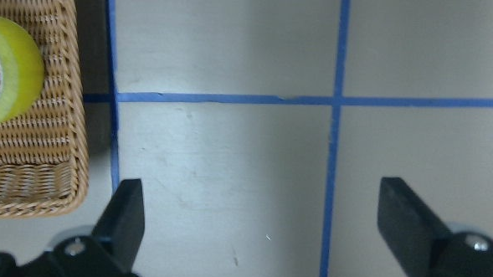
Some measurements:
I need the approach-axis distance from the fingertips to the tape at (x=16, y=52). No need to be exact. 20 centimetres.
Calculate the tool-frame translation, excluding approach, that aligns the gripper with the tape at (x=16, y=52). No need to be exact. 21 centimetres to the left, 3 centimetres up.
